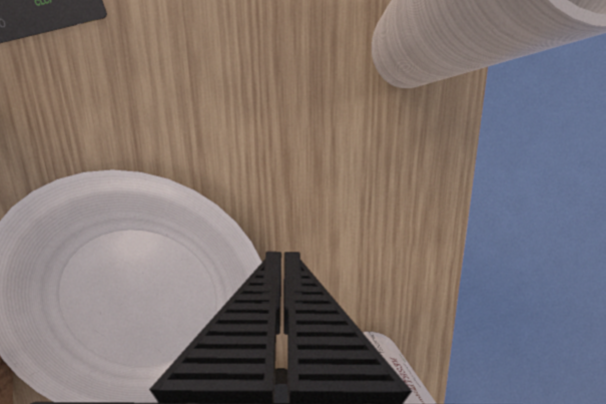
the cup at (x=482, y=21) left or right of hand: Right
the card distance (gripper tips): 221 millimeters
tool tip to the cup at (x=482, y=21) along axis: 42 millimeters
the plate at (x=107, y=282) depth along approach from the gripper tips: 54 millimeters
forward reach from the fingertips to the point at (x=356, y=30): 139 millimeters
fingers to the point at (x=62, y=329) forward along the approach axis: 36 millimeters
